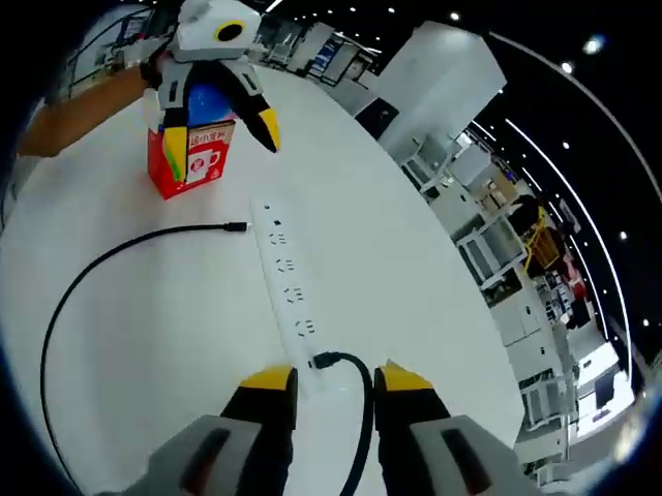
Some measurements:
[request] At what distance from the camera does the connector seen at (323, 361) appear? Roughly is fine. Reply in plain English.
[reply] The connector seen at (323, 361) appears at a camera distance of 22 cm.
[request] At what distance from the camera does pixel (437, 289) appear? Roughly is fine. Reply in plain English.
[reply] Pixel (437, 289) appears at a camera distance of 44 cm.
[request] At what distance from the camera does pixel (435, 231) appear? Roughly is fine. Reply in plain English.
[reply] Pixel (435, 231) appears at a camera distance of 62 cm.
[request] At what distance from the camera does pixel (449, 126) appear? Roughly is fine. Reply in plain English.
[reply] Pixel (449, 126) appears at a camera distance of 226 cm.
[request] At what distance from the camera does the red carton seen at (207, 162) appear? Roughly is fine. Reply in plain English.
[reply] The red carton seen at (207, 162) appears at a camera distance of 26 cm.
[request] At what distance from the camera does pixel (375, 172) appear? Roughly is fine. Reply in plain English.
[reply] Pixel (375, 172) appears at a camera distance of 64 cm.
